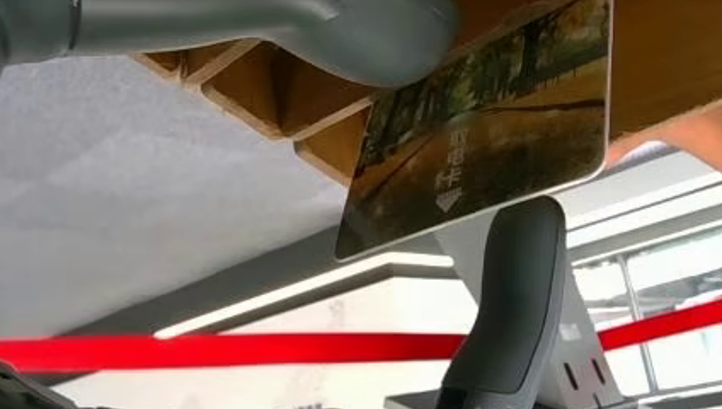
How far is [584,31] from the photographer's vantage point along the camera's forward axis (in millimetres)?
116

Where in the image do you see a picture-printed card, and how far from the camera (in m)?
(486, 125), 0.120 m

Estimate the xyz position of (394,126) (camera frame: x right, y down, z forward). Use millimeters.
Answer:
(7, -15, 140)

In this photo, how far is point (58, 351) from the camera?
2.671 ft

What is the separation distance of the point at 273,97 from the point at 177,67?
0.070ft

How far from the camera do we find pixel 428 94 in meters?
0.138

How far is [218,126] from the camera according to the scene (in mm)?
2235

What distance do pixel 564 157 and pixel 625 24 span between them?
54mm

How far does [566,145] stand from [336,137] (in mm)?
77

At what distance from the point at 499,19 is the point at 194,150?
2.308m

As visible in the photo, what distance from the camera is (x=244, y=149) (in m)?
2.382

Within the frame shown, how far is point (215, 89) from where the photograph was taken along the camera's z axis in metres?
0.154

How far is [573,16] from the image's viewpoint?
0.121 m

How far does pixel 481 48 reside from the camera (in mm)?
134

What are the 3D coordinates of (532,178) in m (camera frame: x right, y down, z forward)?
(0.025, -0.004, 0.107)
